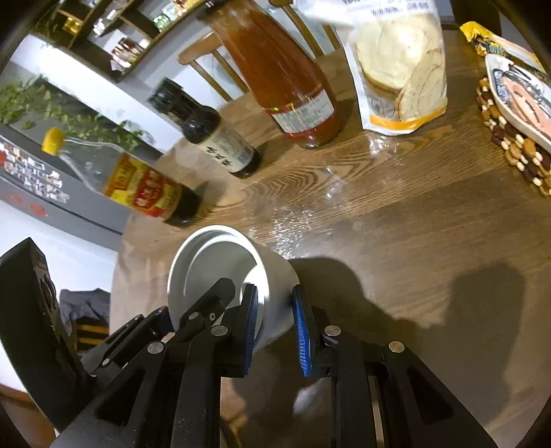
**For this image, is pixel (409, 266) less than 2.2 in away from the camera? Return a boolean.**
false

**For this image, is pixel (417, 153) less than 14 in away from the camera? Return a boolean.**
true

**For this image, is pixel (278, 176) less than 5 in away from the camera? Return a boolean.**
false

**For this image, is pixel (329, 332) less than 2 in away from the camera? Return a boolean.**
false

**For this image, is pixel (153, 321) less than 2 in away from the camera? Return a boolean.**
false

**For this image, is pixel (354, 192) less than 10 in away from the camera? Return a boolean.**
true

